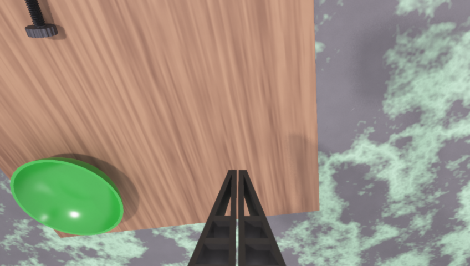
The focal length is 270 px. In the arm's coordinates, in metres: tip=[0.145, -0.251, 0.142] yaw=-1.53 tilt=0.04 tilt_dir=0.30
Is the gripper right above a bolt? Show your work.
Bolt: pixel (39, 22)
Where the gripper would land: (239, 82)
Offset right in the picture ≈ -0.143 m
Offset up in the picture ≈ 0.049 m
Picture right, in the arm's axes = (cos(yaw), sin(yaw)) = (cos(-1.53), sin(-1.53)) = (0.041, -0.999)
Picture up, in the arm's axes = (-sin(yaw), cos(yaw)) = (0.999, 0.041)
Move = offset right · picture right + offset up · picture up = -0.143 · (0.041, -0.999) + 0.049 · (0.999, 0.041) = (0.043, 0.145) m
Target = tip + move = (0.145, -0.251) + (0.043, 0.145) = (0.188, -0.106) m
Length of the move = √(0.043² + 0.145²) = 0.151 m
Lined up (within 0.02 m)? 0.151 ≥ 0.02, so no
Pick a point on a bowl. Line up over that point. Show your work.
Bowl: pixel (67, 195)
Where the gripper would land: (239, 82)
Offset right in the picture ≈ -0.190 m
Offset up in the picture ≈ -0.136 m
Picture right, in the arm's axes = (cos(yaw), sin(yaw)) = (cos(-1.53), sin(-1.53)) = (0.041, -0.999)
Picture up, in the arm's axes = (-sin(yaw), cos(yaw)) = (0.999, 0.041)
Move = offset right · picture right + offset up · picture up = -0.190 · (0.041, -0.999) + (-0.136) · (0.999, 0.041) = (-0.144, 0.184) m
Target = tip + move = (0.145, -0.251) + (-0.144, 0.184) = (0.001, -0.067) m
Length of the move = √((-0.144)² + 0.184²) = 0.234 m
Already lined up (within 0.02 m)? 0.234 ≥ 0.02, so no
